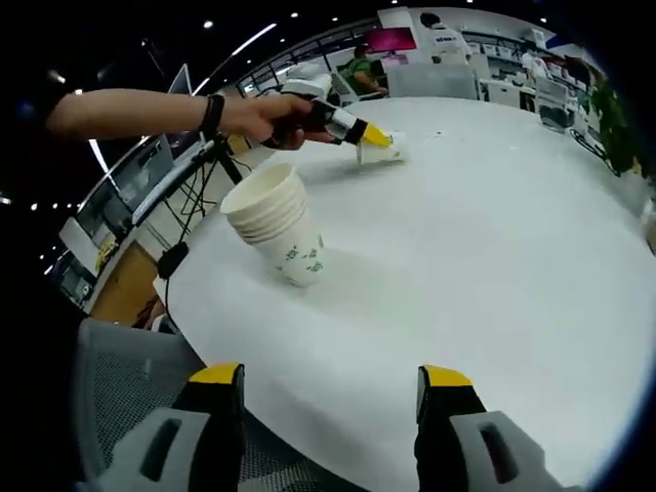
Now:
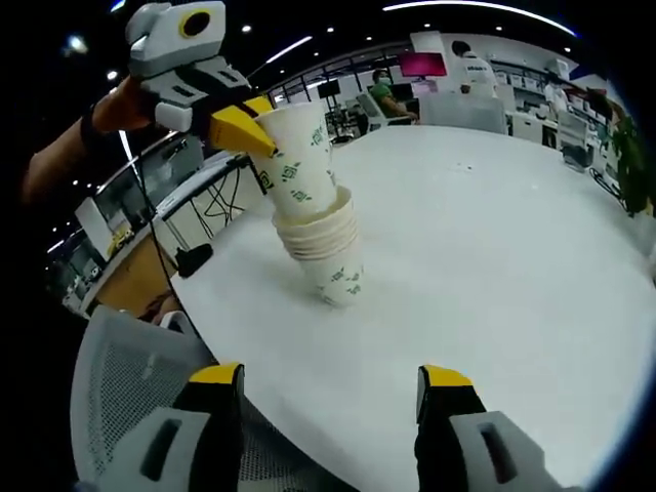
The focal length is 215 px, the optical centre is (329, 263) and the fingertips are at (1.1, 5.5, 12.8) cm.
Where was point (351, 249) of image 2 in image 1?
[301, 226]
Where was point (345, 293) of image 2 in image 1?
[307, 272]
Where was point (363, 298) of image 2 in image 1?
[328, 276]
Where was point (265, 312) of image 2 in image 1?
[238, 301]
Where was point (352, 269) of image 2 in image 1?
[307, 245]
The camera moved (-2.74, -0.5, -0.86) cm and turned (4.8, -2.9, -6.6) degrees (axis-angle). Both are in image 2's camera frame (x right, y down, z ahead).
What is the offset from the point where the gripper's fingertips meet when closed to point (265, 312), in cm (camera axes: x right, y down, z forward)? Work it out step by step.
Same point in image 1: (238, 301)
Lens distortion: too large to triangulate
Estimated depth: about 26.7 cm
Right of the camera: about -8.3 cm
Down from the camera: about 6.4 cm
From the fingertips = (right, down, depth) - fingertips = (-8.3, 6.4, 26.7) - (1.1, 5.5, 12.8) = (-9.4, 0.9, 13.9) cm
Is that point where the fingertips would close? no
